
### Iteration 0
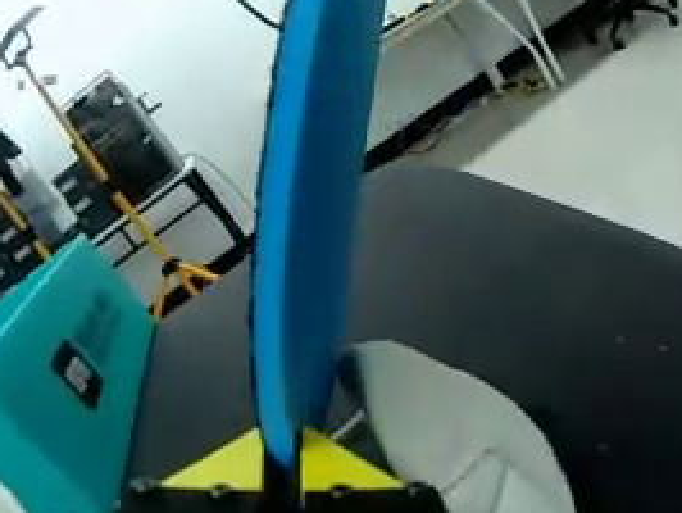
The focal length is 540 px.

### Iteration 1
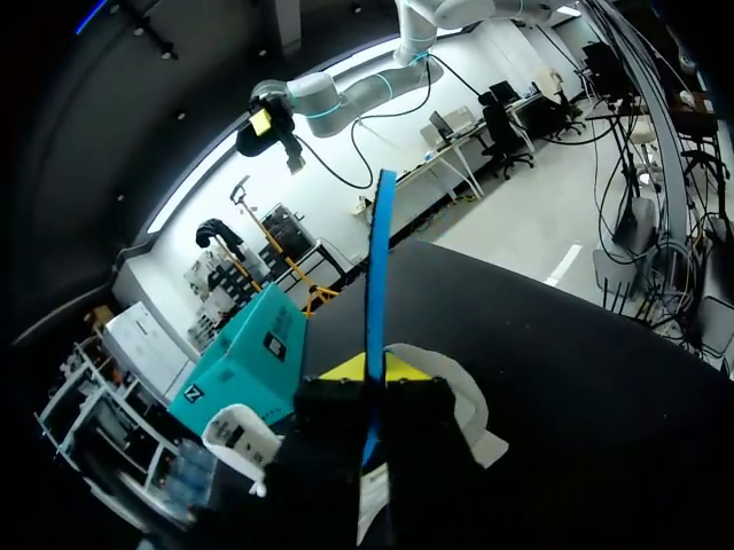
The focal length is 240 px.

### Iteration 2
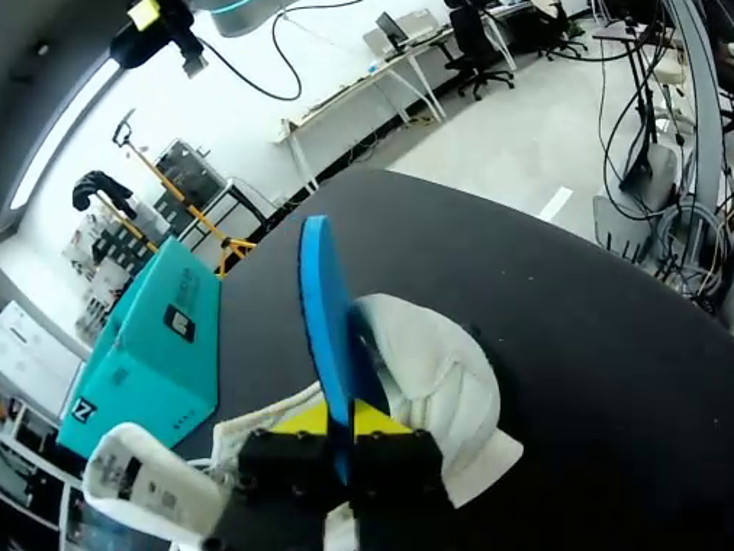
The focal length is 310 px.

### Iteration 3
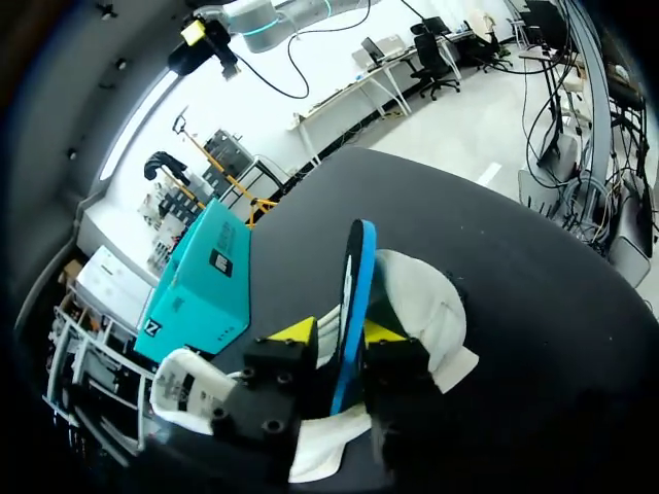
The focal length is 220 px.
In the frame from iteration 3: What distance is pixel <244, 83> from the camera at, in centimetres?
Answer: 212
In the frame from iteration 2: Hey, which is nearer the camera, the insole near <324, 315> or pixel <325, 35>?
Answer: insole near <324, 315>
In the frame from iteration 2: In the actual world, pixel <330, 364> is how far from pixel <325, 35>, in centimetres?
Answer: 340
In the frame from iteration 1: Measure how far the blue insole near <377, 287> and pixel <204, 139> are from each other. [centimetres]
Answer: 350
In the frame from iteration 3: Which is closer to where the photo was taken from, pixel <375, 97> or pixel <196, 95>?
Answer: pixel <196, 95>
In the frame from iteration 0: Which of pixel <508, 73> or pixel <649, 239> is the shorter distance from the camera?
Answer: pixel <649, 239>
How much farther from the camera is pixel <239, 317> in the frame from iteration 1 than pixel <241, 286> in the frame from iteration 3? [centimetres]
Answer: 28
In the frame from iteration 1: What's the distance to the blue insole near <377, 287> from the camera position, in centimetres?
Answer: 9
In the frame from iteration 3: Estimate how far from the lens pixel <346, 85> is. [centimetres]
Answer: 224
